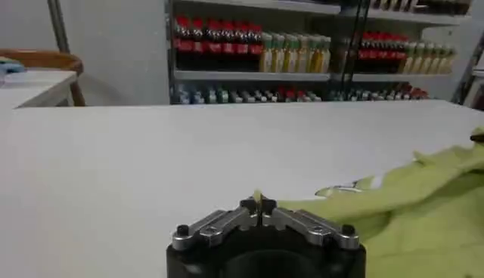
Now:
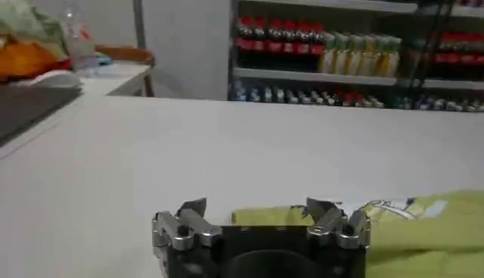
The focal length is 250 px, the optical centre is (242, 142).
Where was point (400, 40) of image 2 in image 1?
[330, 39]
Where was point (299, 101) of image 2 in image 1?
[243, 101]
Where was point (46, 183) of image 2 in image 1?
out of view
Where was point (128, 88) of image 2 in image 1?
[50, 98]
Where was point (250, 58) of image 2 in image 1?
[190, 60]
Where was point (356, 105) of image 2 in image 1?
[297, 101]
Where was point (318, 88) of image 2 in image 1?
[260, 87]
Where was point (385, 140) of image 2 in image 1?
[330, 132]
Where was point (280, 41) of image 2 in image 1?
[220, 41]
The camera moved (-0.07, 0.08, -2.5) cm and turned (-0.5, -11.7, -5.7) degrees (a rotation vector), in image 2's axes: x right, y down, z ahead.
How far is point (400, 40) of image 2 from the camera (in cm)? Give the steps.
Same point in image 1: (330, 39)
Lens distortion: small
With the camera's turn undone = (330, 39) rotated by (0.5, 11.7, 5.7) degrees = (405, 38)
Parallax in x = 405 - 400 = 5 px, too small to triangulate
Estimated depth: about 129.4 cm
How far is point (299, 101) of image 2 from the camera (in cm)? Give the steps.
Same point in image 1: (243, 101)
Lens distortion: small
With the camera's turn undone = (243, 101) rotated by (0.5, 11.7, 5.7) degrees = (299, 101)
Parallax in x = 299 - 299 = 0 px, too small to triangulate
Estimated depth: about 144.7 cm
